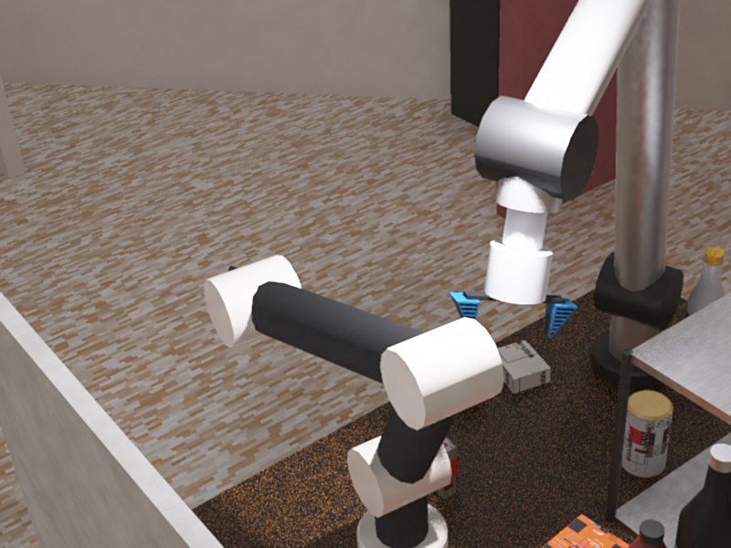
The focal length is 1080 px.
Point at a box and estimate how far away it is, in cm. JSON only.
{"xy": [523, 366], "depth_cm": 180.4}
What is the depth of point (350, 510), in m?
1.60
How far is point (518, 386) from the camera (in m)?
1.79
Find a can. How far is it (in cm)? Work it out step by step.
Pixel: (646, 434)
Endpoints: (642, 477), (652, 391)
Apparent size = √((652 − 642)² + (477 − 391)²) = 87 px
Physical size ≈ 13.3 cm
Distance from the camera = focal length × physical size ÷ apparent size = 1080 × 13.3 ÷ 87 = 165.1 cm
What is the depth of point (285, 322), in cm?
136.1
